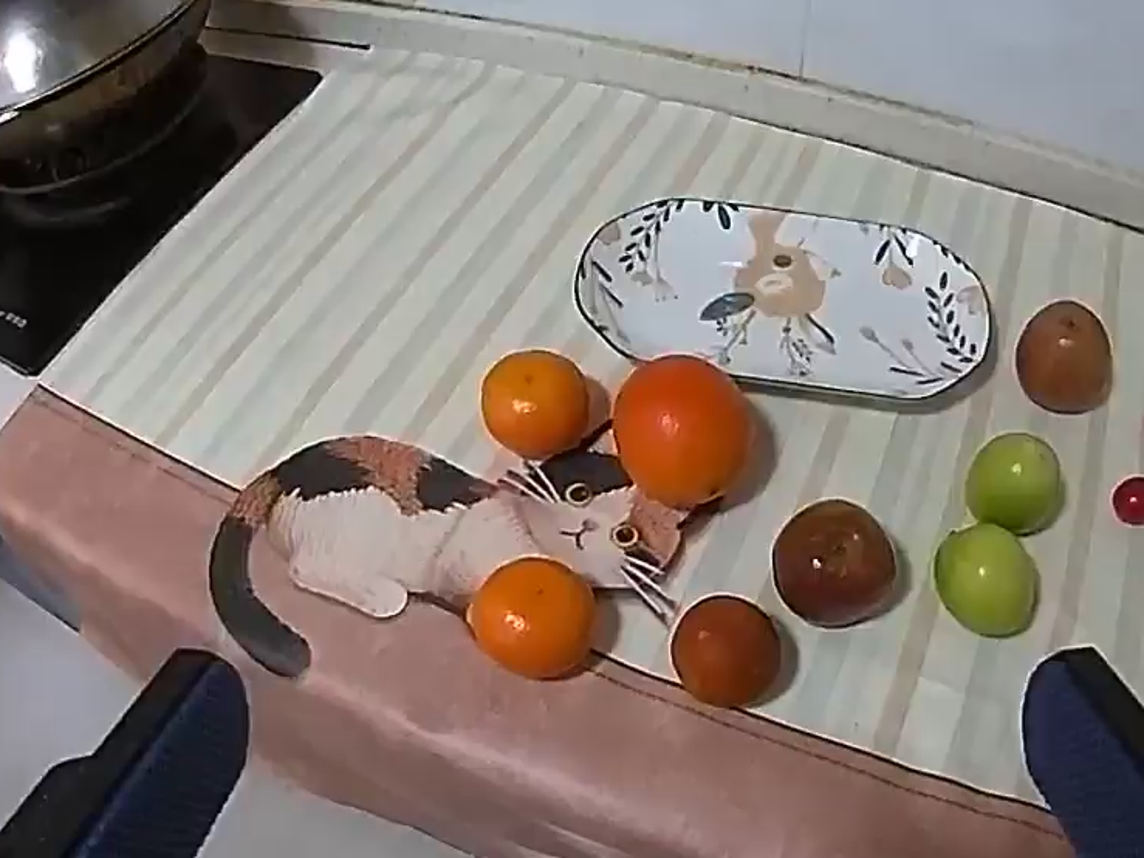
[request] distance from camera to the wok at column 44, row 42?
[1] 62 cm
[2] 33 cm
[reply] 1
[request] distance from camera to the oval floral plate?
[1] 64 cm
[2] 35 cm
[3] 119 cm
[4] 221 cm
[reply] 1
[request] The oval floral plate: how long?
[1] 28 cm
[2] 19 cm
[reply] 1
